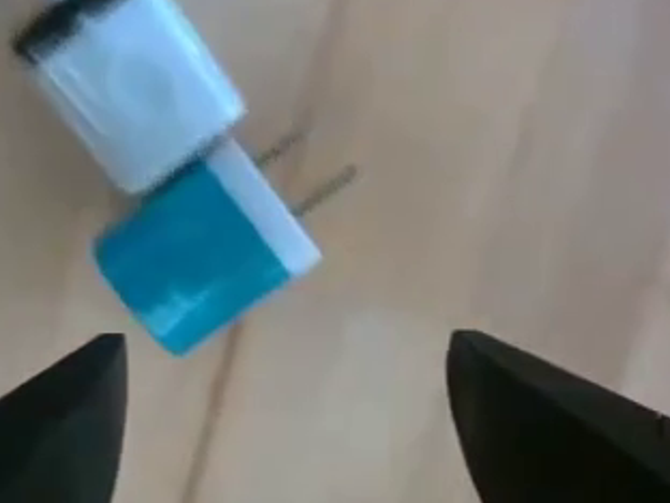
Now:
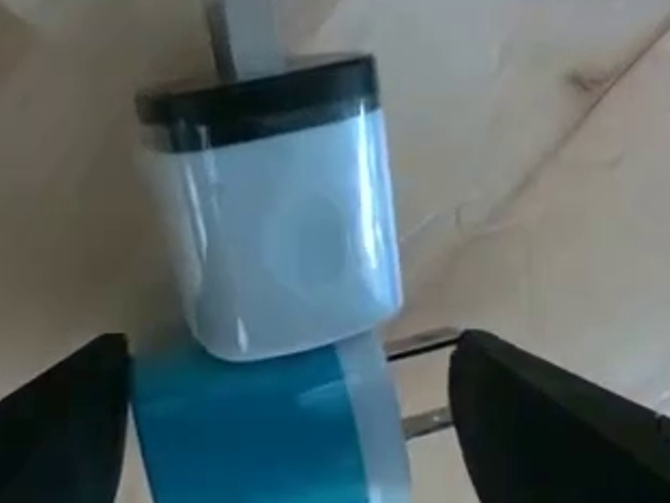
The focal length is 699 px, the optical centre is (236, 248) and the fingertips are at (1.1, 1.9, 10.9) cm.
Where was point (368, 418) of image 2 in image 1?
[252, 206]
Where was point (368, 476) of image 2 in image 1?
[272, 247]
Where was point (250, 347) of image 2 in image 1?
[145, 178]
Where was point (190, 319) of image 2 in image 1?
[105, 177]
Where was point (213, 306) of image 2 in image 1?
[112, 158]
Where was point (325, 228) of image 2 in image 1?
[151, 74]
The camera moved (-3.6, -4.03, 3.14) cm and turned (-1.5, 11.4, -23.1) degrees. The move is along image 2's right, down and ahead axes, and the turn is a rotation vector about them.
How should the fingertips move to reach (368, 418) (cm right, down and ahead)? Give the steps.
Match in image 1: (252, 206)
Lens distortion: small
Without the rotation = (252, 206) rotated by (1.5, -11.4, 23.1) degrees = (135, 169)
Parallax in y = 169 − 418 = -249 px
Pixels from centre = 169 − 248 = -79 px
Depth = (focal length × move down − pixels from centre × move ahead) ÷ parallax = (699 × (-4.03) − (-79) × 3.14) ÷ (-249) = (-2816.97 − (-248.06)) ÷ (-249) = -2568.91 ÷ (-249) = 10.3 cm
Right of the camera = (x − centre x) × depth ÷ focal length = (368 − 236) × 10.3 ÷ 699 = 1.9 cm
Down from the camera = (y − centre y) × depth ÷ focal length = (418 − 248) × 10.3 ÷ 699 = 2.5 cm
Offset = (right, down, depth) − fingertips = (1.9, 2.5, 10.3) − (1.1, 1.9, 10.9) = (0.8, 0.6, -0.6) cm
Is that point where the fingertips would close? yes
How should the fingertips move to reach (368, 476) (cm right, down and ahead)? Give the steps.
Match in image 1: (272, 247)
Lens distortion: small
Without the rotation = (272, 247) rotated by (1.5, -11.4, 23.1) degrees = (137, 215)
Parallax in y = 215 − 476 = -261 px
Pixels from centre = 215 − 248 = -33 px
Depth = (focal length × move down − pixels from centre × move ahead) ÷ parallax = (699 × (-4.03) − (-33) × 3.14) ÷ (-261) = (-2816.97 − (-103.62)) ÷ (-261) = -2713.35 ÷ (-261) = 10.4 cm
Right of the camera = (x − centre x) × depth ÷ focal length = (368 − 236) × 10.4 ÷ 699 = 2.0 cm
Down from the camera = (y − centre y) × depth ÷ focal length = (476 − 248) × 10.4 ÷ 699 = 3.4 cm
Offset = (right, down, depth) − fingertips = (2.0, 3.4, 10.4) − (1.1, 1.9, 10.9) = (0.9, 1.5, -0.5) cm
Is that point where the fingertips would close? maybe
